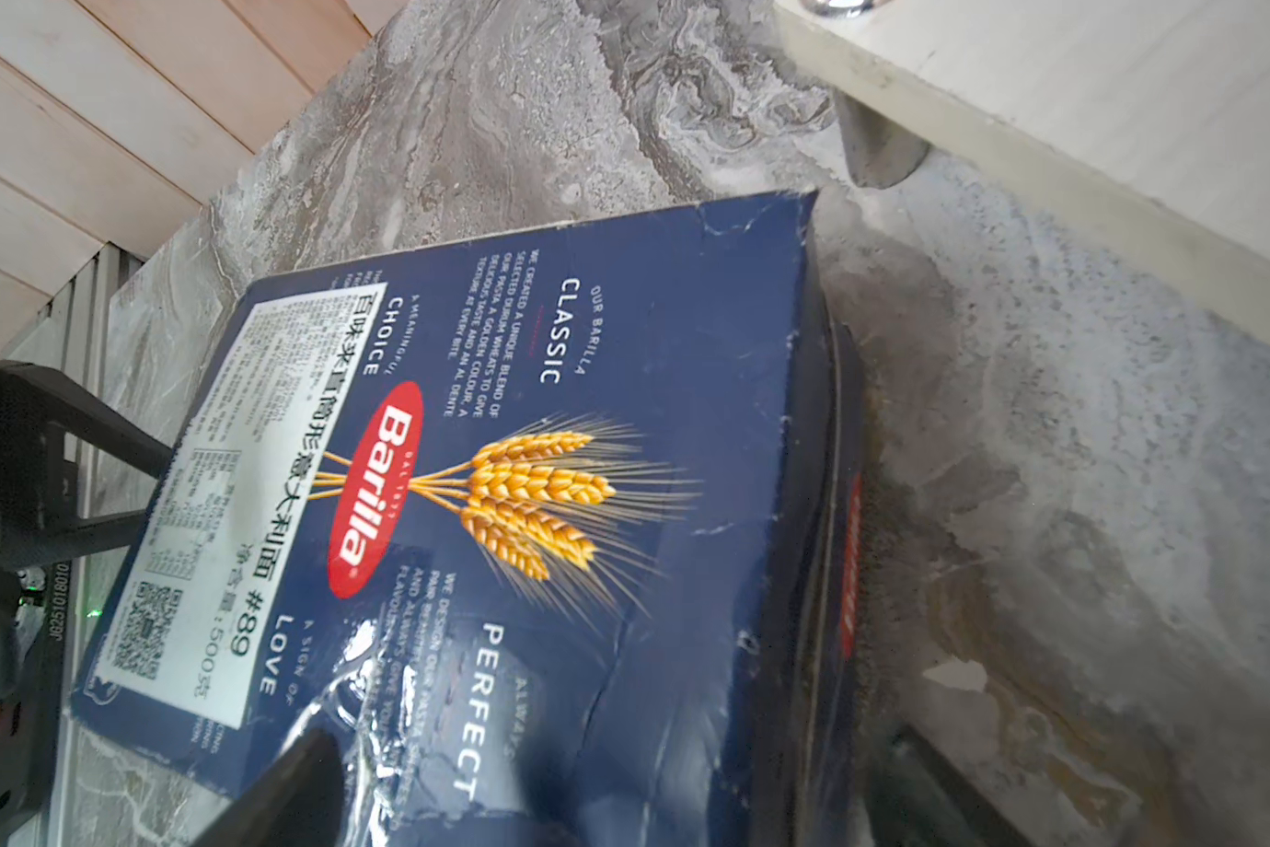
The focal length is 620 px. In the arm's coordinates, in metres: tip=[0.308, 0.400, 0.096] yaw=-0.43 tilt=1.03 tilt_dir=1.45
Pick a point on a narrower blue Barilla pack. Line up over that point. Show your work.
Narrower blue Barilla pack: pixel (498, 547)
Going straight down, the gripper lands at: (623, 764)
Offset right in the image ≈ -0.027 m
Offset up in the image ≈ 0.037 m
Image right, in the arm's axes = (cos(yaw), sin(yaw)) = (cos(-0.43), sin(-0.43)) = (0.909, -0.417)
Image up, in the arm's axes = (-sin(yaw), cos(yaw)) = (0.417, 0.909)
Move = offset right × image right + offset up × image up = -0.027 × (0.909, -0.417) + 0.037 × (0.417, 0.909) = (-0.009, 0.045) m
Goal = tip + move = (0.308, 0.400) + (-0.009, 0.045) = (0.299, 0.445) m
Distance to move = √((-0.009)² + 0.045²) = 0.046 m
Lined up before moving (within 0.02 m)? 0.046 ≥ 0.02, so no
